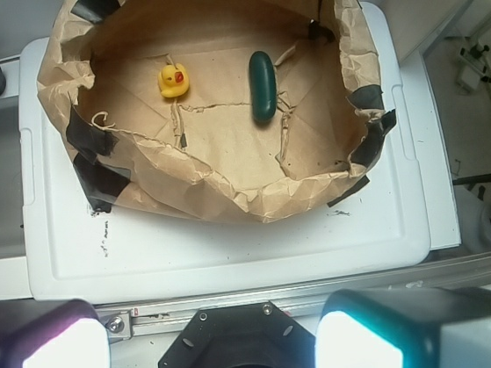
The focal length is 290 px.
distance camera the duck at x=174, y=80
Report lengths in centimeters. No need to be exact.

Around 29cm.

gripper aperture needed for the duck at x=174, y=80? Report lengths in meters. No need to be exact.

Around 0.03m.

